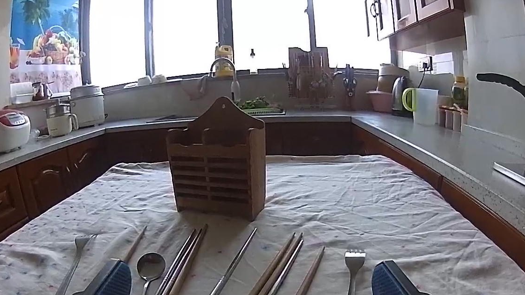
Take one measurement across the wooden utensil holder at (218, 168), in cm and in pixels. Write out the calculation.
True size: about 19.3 cm
Edges: (216, 99), (216, 214)
Apparent size = 214 - 99 = 115 px
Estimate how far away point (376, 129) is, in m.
0.98
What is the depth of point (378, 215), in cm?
42.2
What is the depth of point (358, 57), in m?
1.96
